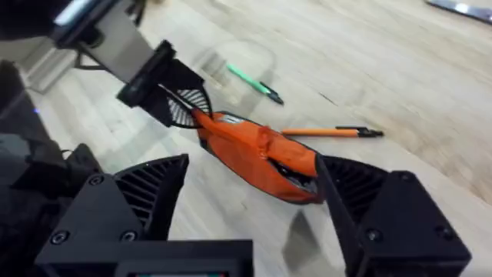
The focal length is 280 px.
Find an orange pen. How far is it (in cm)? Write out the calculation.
Position in the image: (349, 131)
Edge pixels: (283, 129), (383, 132)
Span in the image = sqrt((383 - 283)**2 + (132 - 129)**2) = 100 px
Real span ~ 14.3 cm
Distance from the camera = focal length * real span / span in the image = 280 * 14.3 / 100 = 40.0 cm
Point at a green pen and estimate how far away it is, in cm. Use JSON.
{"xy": [258, 85], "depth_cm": 49.1}
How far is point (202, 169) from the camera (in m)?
0.485
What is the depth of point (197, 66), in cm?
57.4
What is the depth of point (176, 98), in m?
0.409
